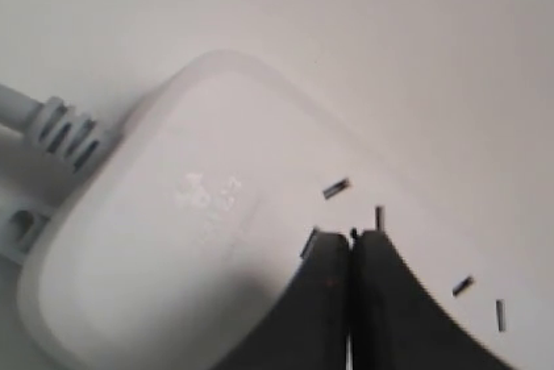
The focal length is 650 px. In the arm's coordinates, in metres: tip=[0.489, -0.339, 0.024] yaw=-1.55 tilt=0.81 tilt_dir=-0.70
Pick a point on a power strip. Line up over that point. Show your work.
Power strip: at (163, 256)
Spot straight below the gripper: (242, 298)
Gap right in the image ≈ -0.029 m
Gap up in the image ≈ 0.009 m
Image right, in the arm's axes = (cos(yaw), sin(yaw)) = (cos(-1.55), sin(-1.55)) = (0.021, -1.000)
Image up, in the arm's axes = (-sin(yaw), cos(yaw)) = (1.000, 0.021)
Move = gap right × image right + gap up × image up = -0.029 × (0.021, -1.000) + 0.009 × (1.000, 0.021) = (0.008, 0.029) m
Goal = tip + move = (0.489, -0.339) + (0.008, 0.029) = (0.497, -0.310) m
Length of the move = √(0.008² + 0.029²) = 0.030 m
Lined up before moving (within 0.02 m)? 0.030 ≥ 0.02, so no
